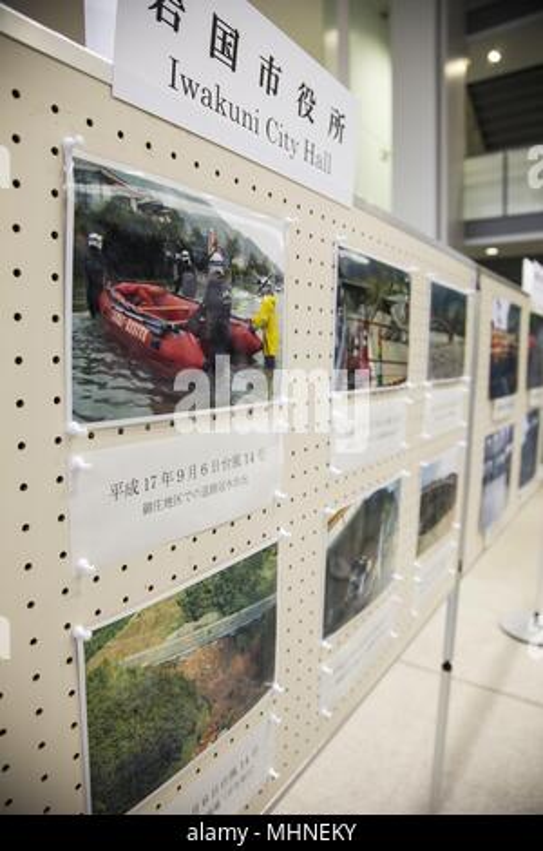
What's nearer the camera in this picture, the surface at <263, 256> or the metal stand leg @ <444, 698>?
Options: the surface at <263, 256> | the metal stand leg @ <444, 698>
the surface at <263, 256>

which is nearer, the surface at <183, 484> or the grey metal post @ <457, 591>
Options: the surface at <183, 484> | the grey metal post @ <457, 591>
the surface at <183, 484>

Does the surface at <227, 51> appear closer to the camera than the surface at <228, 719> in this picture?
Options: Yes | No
Yes

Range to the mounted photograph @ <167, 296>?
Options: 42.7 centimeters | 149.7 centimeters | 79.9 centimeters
79.9 centimeters

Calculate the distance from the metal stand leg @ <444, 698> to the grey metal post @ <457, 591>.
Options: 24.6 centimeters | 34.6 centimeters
34.6 centimeters

